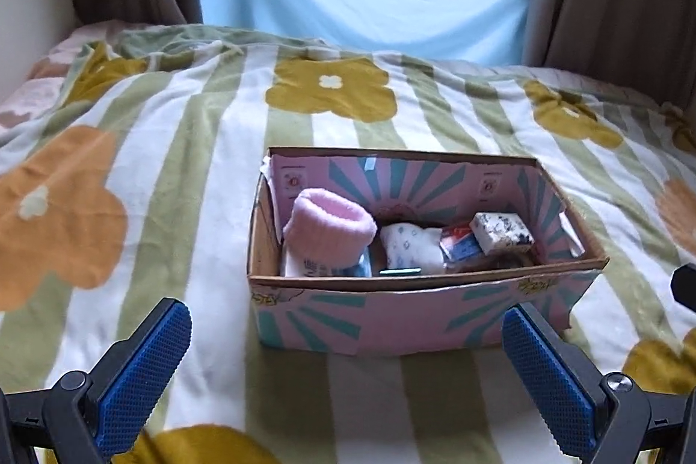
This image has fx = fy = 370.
**Question:** Counting objects from the left edge of the photo, would the tissue pack be counted before the fluffy pink roll?
1: no 2: yes
**Answer:** 1

**Question:** Rotate this picture by 180°. Which side is the fluffy pink roll on relative to the tissue pack, right or left?
1: left 2: right
**Answer:** 2

